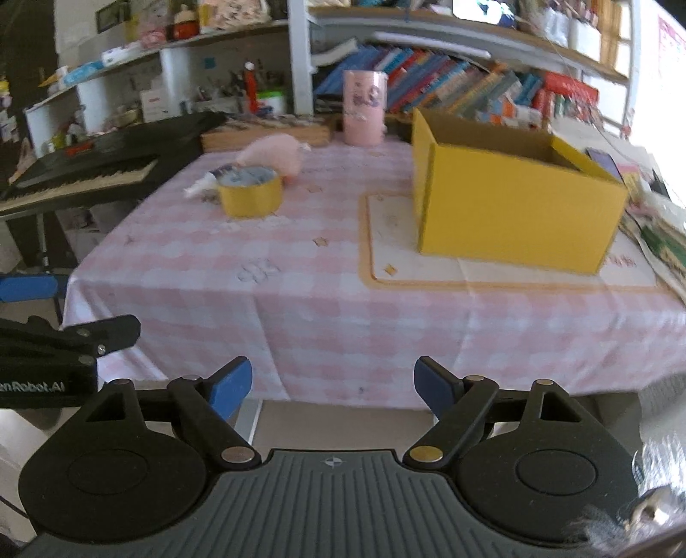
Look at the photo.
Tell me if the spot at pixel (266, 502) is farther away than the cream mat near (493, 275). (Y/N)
N

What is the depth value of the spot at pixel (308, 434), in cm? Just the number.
91.5

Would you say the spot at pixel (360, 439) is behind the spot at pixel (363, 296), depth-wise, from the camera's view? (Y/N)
Y

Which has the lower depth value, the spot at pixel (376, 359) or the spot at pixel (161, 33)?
spot at pixel (376, 359)

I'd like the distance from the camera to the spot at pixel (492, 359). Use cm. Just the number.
30.6

